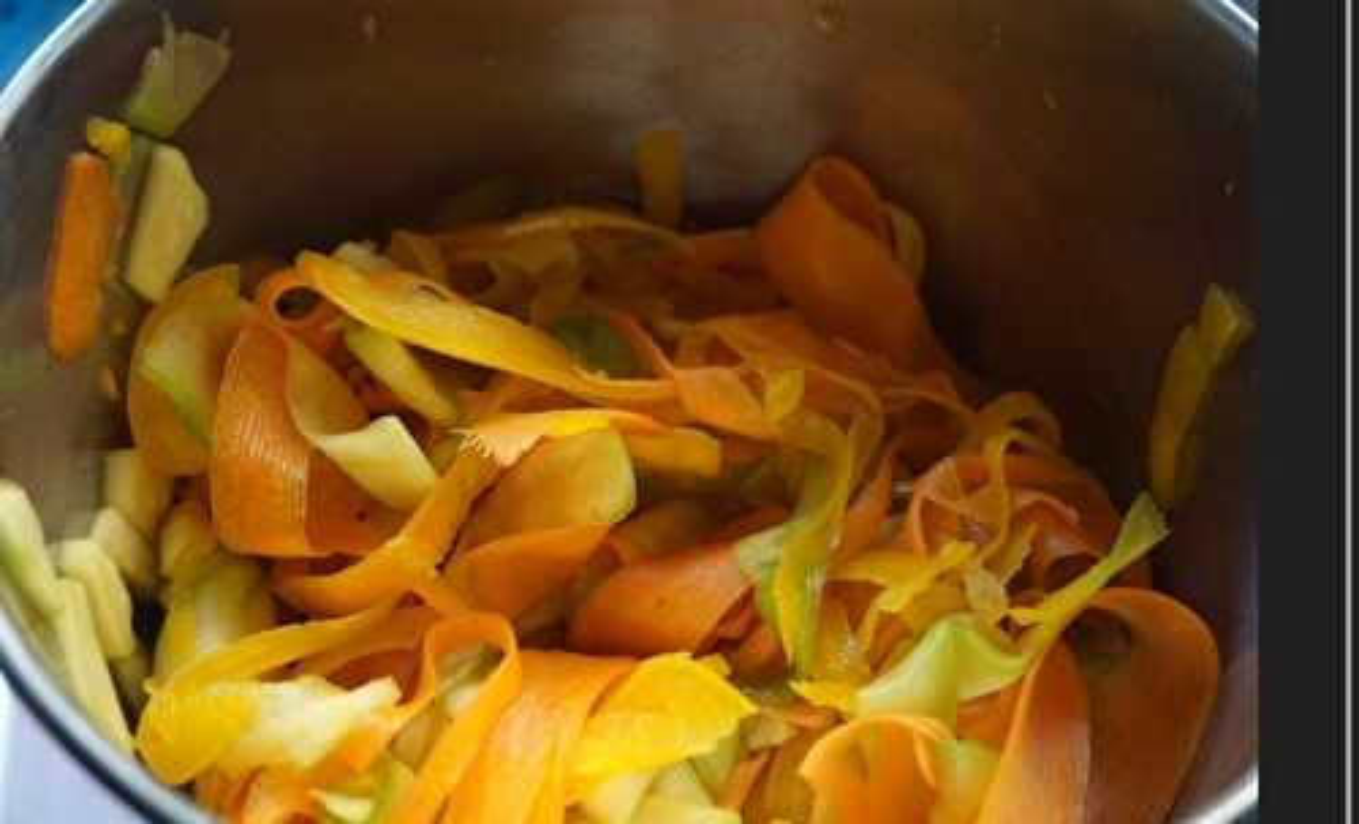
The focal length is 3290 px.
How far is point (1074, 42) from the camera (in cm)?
63.4
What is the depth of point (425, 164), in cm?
67.7
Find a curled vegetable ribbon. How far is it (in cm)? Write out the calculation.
Location: (229, 713)
Edges: (142, 754), (390, 605)
Span in pixels = √((390 - 142)² + (754 - 605)²) = 289 px
Physical span ≈ 5.1 cm
Distance from the camera = focal length · physical span / span in pixels = 3290 · 5.1 / 289 = 58.1 cm
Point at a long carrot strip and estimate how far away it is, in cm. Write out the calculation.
Location: (259, 452)
Edges: (251, 324), (265, 553)
Span in pixels = √((265 - 251)² + (553 - 324)²) = 229 px
Physical span ≈ 4.3 cm
Distance from the camera = focal length · physical span / span in pixels = 3290 · 4.3 / 229 = 61.8 cm
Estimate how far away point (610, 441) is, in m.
0.62
